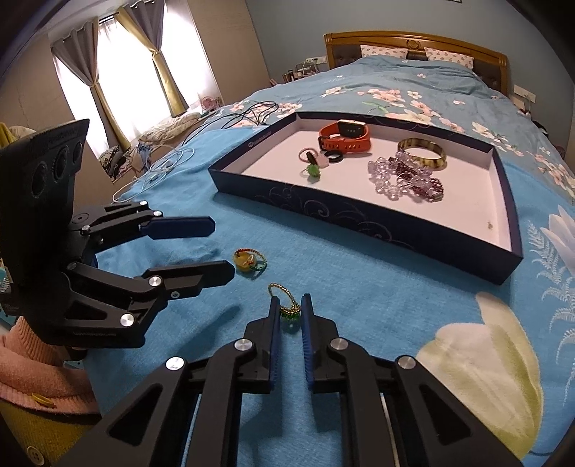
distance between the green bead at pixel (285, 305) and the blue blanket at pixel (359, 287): 1.9in
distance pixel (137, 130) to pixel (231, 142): 90.9in
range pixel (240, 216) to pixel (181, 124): 87.7in
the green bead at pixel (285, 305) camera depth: 5.4in
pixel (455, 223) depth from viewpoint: 5.6in
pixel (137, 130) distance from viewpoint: 67.1in
